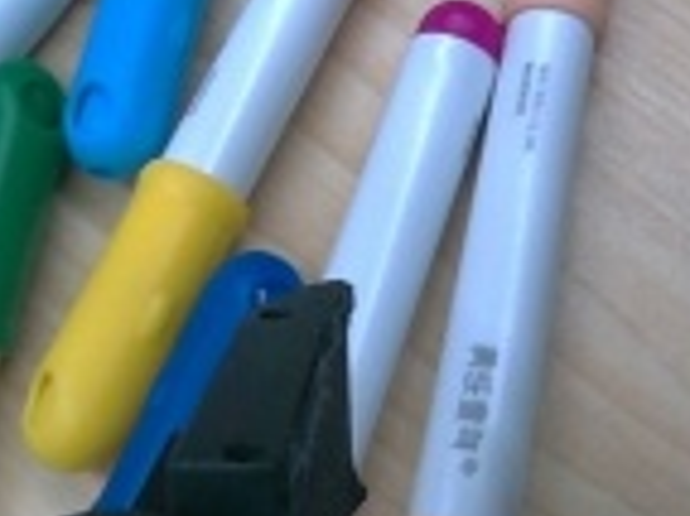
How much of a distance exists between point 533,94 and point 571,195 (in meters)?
0.020

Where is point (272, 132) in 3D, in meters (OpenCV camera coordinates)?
(-0.011, -0.020, 0.167)

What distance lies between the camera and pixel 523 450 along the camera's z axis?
5.64 inches

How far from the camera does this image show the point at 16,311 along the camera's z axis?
0.165 metres

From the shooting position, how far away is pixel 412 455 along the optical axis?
0.156m

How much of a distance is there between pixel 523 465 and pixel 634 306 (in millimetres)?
34

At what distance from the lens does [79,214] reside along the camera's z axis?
0.580 feet

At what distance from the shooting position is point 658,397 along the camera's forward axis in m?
0.155

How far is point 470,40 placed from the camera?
0.534ft

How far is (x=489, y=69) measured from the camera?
16.2 centimetres

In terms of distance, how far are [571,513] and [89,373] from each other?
0.072 meters

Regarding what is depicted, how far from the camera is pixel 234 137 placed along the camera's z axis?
16.3cm

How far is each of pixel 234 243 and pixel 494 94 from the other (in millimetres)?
46

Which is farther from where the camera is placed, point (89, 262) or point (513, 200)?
point (89, 262)

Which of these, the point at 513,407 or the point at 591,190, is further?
the point at 591,190

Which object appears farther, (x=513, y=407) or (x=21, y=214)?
(x=21, y=214)

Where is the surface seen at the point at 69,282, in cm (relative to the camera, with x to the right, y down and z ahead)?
(-4.3, 0.4, 17.3)

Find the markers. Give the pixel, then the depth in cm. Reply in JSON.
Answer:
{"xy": [142, 45], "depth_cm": 16.9}
